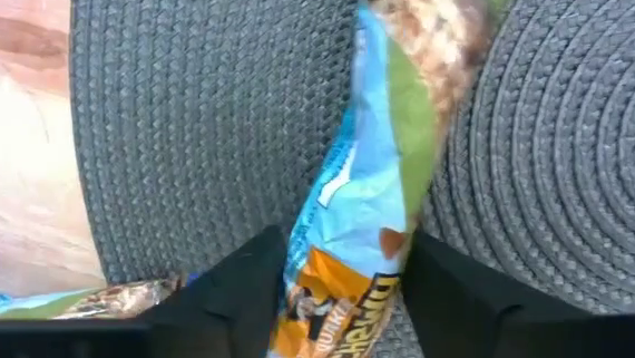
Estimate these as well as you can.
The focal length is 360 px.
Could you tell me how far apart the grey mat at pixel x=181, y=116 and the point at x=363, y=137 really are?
2.4 in
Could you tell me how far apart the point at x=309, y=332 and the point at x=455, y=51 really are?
3.0 in
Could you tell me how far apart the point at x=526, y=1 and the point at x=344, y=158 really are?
2.5 in
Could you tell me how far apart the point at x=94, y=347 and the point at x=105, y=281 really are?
4.4 in
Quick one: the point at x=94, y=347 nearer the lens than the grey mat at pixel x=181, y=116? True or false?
true
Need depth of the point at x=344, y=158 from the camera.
3.5 in
